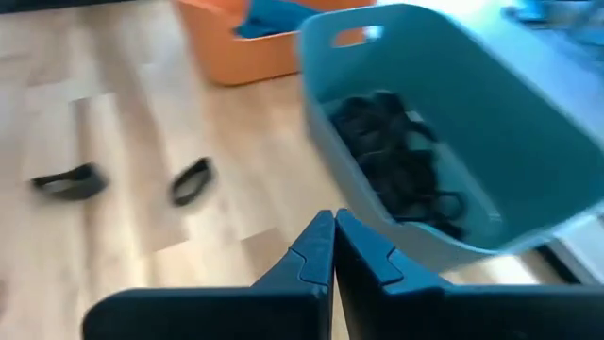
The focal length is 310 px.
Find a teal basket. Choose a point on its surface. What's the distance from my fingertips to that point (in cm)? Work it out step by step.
Where the fingertips would meet: pixel (337, 222), depth ≈ 10.9 cm
Teal basket: pixel (521, 160), depth ≈ 30.5 cm
Ahead = object depth − fingertip depth = 30.5 − 10.9 = 19.6 cm
Right of the fingertips ≈ 20.4 cm
Down from the fingertips ≈ -2.9 cm
Straight-line distance = √(ahead² + right² + down²) = √(19.6² + 20.4² + (-2.9)²) = 28.4 cm
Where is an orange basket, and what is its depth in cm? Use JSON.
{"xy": [238, 60], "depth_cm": 37.1}
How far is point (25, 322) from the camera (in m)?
0.236
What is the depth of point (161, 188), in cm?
31.5
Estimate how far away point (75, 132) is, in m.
0.343
